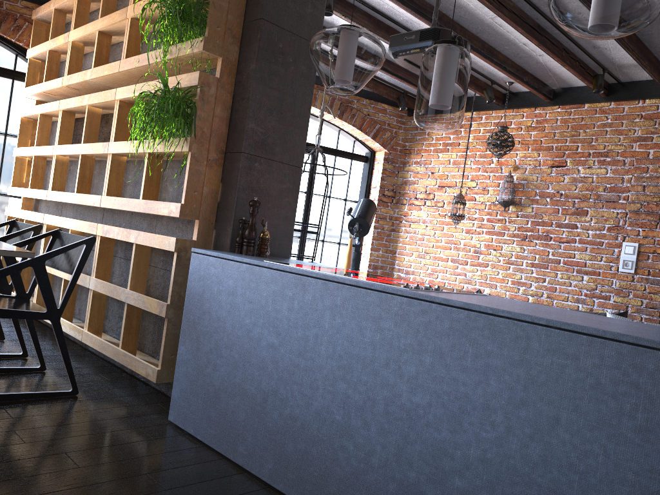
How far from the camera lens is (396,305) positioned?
5.99ft

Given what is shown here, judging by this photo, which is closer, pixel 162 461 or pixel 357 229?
pixel 162 461

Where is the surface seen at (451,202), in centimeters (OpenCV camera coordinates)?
(132, -53, 621)

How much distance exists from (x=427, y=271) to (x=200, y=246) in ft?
12.7

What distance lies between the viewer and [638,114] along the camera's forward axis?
195 inches

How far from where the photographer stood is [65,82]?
4.08 metres

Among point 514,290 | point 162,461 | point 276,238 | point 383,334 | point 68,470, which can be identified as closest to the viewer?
point 383,334

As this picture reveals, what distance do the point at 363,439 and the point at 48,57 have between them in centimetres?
407

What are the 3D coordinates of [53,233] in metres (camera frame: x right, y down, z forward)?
(-1.55, -0.10, 3.21)

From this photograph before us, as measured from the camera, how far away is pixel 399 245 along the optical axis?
6.66 metres

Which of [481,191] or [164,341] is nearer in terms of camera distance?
[164,341]

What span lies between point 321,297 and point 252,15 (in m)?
1.64

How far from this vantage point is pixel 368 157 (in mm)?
6862

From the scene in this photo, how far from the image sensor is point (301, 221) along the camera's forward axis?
655 centimetres

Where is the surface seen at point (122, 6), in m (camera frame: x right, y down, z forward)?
(-1.46, -1.72, 4.02)

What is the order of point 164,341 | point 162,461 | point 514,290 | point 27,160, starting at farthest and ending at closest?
1. point 514,290
2. point 27,160
3. point 164,341
4. point 162,461

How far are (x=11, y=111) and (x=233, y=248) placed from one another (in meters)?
41.2

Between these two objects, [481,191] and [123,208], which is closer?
[123,208]

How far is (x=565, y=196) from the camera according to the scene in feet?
17.5

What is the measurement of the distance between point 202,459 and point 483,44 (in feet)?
12.3

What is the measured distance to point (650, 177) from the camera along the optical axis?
484 centimetres

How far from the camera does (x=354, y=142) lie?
677 centimetres

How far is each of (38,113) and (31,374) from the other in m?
2.24
